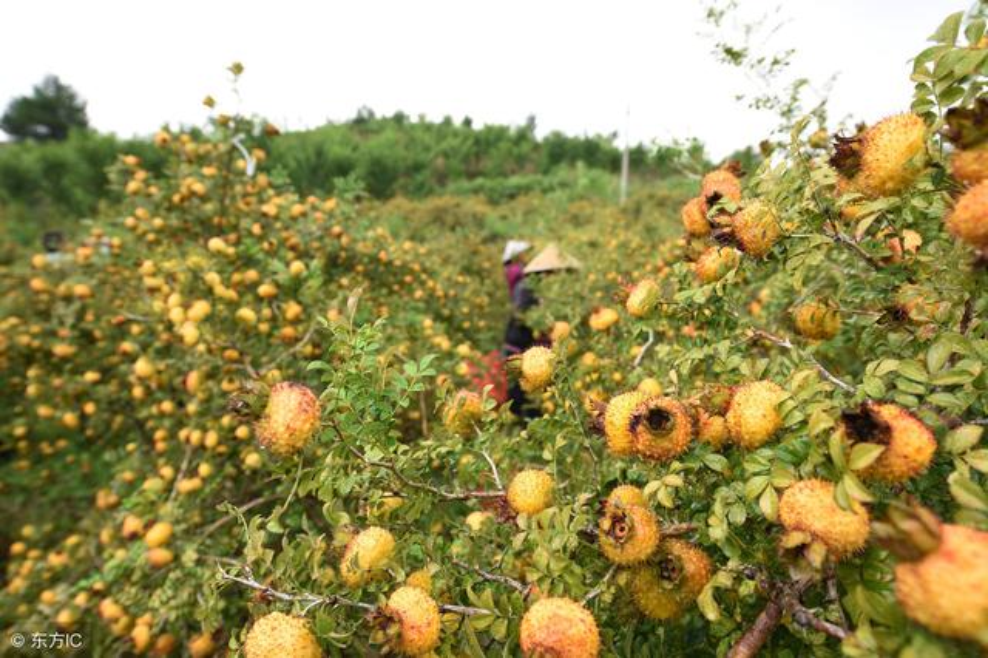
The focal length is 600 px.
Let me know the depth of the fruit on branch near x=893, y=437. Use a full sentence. The distance between the lens and the fruit on branch near x=893, y=437 is 0.242 meters.
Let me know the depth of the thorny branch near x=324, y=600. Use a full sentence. The distance between the lens and the thorny branch near x=324, y=600 is 0.307 meters.
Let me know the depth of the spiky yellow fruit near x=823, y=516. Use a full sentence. The distance between the lens and the spiky yellow fruit near x=823, y=516 is 0.237 meters.
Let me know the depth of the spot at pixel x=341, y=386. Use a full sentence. The distance between the lens and the spot at pixel x=341, y=386 is 0.362 meters.
